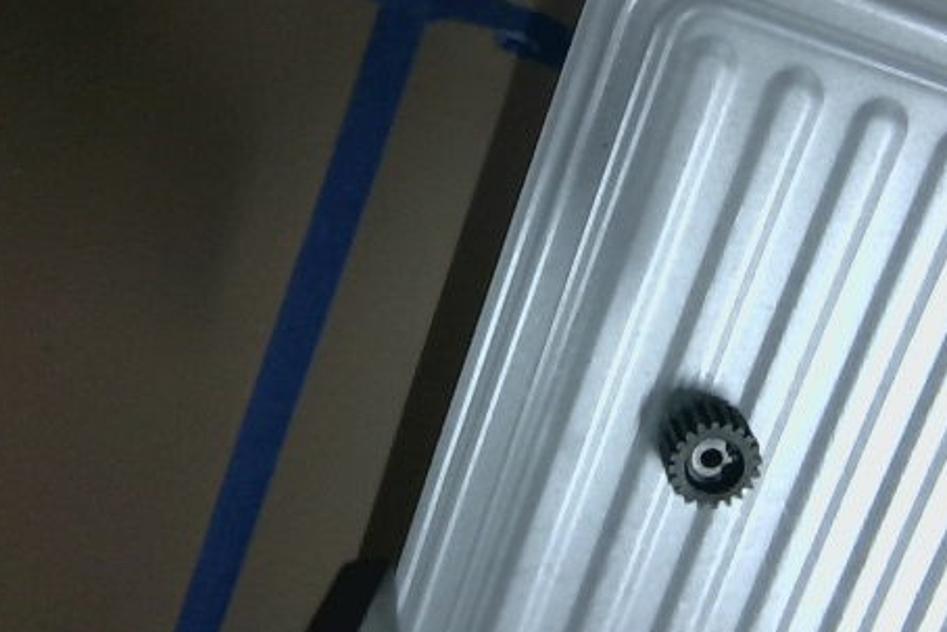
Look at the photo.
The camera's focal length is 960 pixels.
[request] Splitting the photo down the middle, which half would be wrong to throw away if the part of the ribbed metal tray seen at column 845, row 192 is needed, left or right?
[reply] Right
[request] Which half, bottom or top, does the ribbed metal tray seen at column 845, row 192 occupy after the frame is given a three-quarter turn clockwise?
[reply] Top
